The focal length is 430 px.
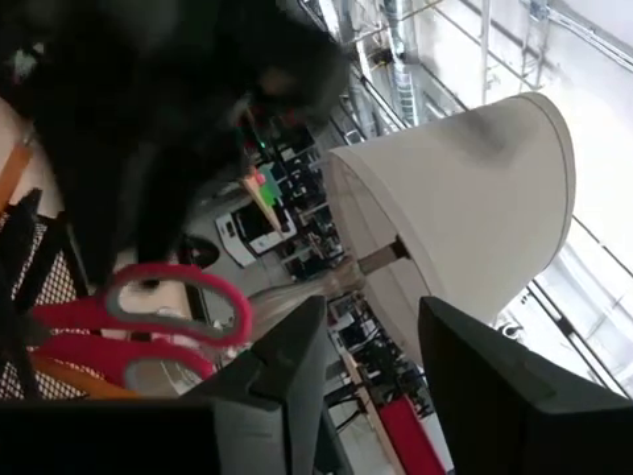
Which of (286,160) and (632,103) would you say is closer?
(632,103)

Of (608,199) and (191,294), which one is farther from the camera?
(608,199)

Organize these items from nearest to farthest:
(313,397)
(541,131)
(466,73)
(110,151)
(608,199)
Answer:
(313,397) < (110,151) < (541,131) < (608,199) < (466,73)

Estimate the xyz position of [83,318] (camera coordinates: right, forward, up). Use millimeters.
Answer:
(-111, 206, -39)

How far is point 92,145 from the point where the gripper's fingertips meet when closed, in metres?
0.116

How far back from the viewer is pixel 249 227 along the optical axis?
4338 mm

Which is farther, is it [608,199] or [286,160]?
[286,160]

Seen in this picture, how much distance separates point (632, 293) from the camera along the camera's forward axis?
3.075 m

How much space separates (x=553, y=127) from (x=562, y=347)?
150.16 inches

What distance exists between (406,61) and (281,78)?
4.744 meters

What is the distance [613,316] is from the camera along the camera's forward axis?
10.819 feet

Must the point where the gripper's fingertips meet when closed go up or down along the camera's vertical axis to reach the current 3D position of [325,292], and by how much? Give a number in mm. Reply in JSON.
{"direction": "down", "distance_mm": 40}

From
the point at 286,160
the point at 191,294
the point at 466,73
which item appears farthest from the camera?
the point at 286,160

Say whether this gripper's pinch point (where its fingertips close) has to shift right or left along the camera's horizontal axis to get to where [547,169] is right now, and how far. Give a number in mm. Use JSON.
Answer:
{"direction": "right", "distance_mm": 210}

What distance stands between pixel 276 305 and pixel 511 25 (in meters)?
3.363

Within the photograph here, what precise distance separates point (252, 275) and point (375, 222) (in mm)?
4262

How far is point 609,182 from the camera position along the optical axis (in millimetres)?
2872

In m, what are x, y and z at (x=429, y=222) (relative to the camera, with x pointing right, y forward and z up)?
(0.105, 0.393, 0.014)

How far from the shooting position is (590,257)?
3324 mm

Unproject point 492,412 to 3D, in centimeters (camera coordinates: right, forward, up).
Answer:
(2.7, 6.4, -2.7)

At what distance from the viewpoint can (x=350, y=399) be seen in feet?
7.903

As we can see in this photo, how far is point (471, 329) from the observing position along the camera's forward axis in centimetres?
8.0

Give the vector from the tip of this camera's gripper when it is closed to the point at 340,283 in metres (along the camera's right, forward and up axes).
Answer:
(0.012, 0.355, -0.030)

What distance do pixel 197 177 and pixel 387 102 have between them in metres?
4.730

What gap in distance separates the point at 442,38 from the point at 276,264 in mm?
2859

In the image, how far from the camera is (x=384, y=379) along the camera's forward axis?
2.471 metres

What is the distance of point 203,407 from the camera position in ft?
0.115
